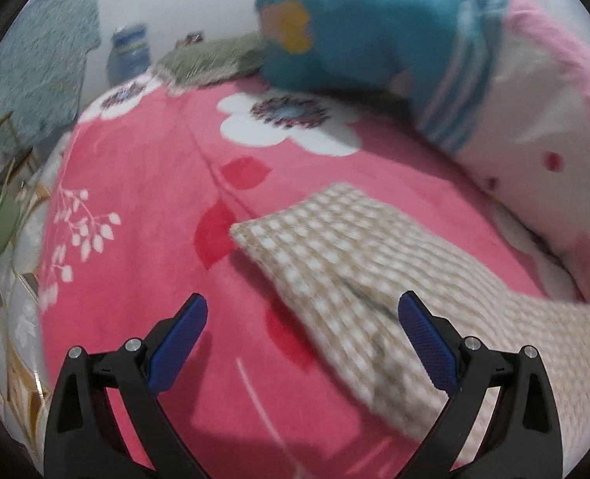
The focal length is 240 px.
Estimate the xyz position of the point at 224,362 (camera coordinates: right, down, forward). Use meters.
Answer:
(-0.046, 0.080, 0.137)

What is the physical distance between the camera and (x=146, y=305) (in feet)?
0.500

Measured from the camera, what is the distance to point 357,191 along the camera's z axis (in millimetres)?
226

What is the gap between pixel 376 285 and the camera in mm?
157

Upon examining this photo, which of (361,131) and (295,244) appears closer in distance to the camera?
(295,244)

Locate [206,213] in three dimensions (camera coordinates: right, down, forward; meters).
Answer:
(-0.081, -0.023, 0.209)

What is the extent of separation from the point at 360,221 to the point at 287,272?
7.9cm

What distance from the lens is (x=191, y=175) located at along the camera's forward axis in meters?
0.239

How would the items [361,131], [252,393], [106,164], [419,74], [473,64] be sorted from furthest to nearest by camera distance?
[361,131] → [106,164] → [419,74] → [473,64] → [252,393]

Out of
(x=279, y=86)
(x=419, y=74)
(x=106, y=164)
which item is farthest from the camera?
(x=279, y=86)

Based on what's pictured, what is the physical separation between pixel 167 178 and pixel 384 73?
290mm

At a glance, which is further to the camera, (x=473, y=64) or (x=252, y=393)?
(x=473, y=64)

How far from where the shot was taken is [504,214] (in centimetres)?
21.8

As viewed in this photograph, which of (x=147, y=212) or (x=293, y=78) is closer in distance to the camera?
(x=147, y=212)

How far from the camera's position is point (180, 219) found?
0.202 meters

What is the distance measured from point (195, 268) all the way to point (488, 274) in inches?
10.59

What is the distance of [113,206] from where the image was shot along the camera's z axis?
0.673 ft

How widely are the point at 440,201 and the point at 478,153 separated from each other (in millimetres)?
79

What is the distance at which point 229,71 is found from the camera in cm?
41.1

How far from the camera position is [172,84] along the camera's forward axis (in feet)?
1.265

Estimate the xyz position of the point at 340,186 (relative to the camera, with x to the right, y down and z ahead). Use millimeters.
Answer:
(44, -52, 229)

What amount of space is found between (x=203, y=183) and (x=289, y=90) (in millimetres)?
281

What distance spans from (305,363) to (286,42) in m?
0.409
